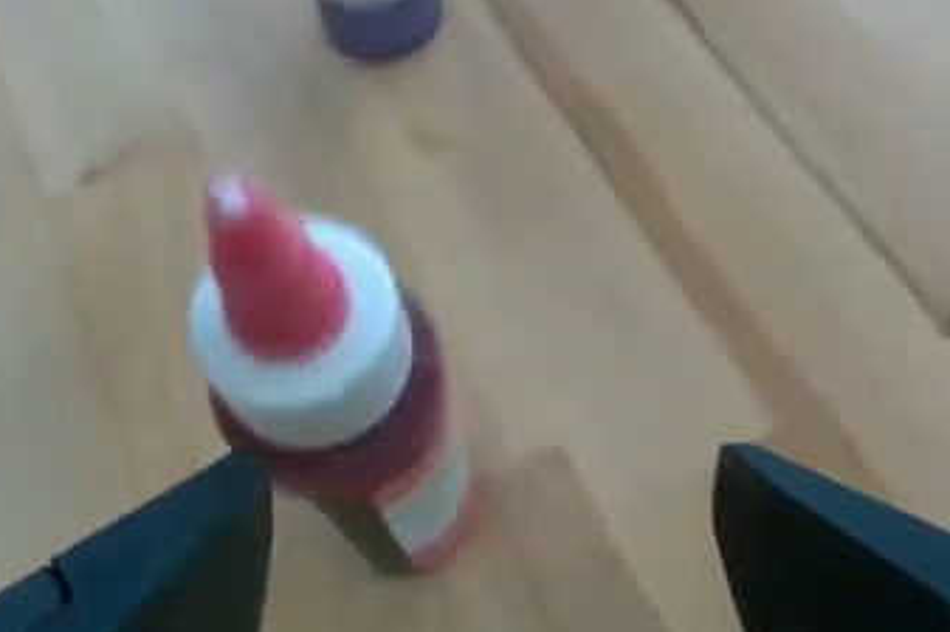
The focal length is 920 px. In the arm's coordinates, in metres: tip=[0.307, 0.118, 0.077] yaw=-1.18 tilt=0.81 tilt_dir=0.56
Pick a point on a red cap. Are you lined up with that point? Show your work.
Red cap: pixel (280, 283)
Spot straight below the gripper: (558, 609)
Offset right in the image ≈ -0.023 m
Offset up in the image ≈ 0.019 m
Image right, in the arm's axes = (cos(yaw), sin(yaw)) = (cos(-1.18), sin(-1.18)) = (0.381, -0.925)
Image up, in the arm's axes = (-sin(yaw), cos(yaw)) = (0.925, 0.381)
Move = offset right * image right + offset up * image up = -0.023 * (0.381, -0.925) + 0.019 * (0.925, 0.381) = (0.009, 0.029) m
New position = tip + move = (0.307, 0.118) + (0.009, 0.029) = (0.316, 0.147) m
Length of the move = sqrt(0.009^2 + 0.029^2) = 0.030 m
Lined up (within 0.02 m)? 0.030 >= 0.02, so no
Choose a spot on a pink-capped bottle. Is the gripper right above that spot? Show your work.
Pink-capped bottle: pixel (311, 334)
Spot straight below the gripper: (558, 609)
Offset right in the image ≈ -0.022 m
Offset up in the image ≈ 0.018 m
Image right, in the arm's axes = (cos(yaw), sin(yaw)) = (cos(-1.18), sin(-1.18)) = (0.381, -0.925)
Image up, in the arm's axes = (-sin(yaw), cos(yaw)) = (0.925, 0.381)
Move = offset right * image right + offset up * image up = -0.022 * (0.381, -0.925) + 0.018 * (0.925, 0.381) = (0.008, 0.027) m
New position = tip + move = (0.307, 0.118) + (0.008, 0.027) = (0.315, 0.145) m
Length of the move = sqrt(0.008^2 + 0.027^2) = 0.028 m
Lined up (within 0.02 m)? 0.028 >= 0.02, so no
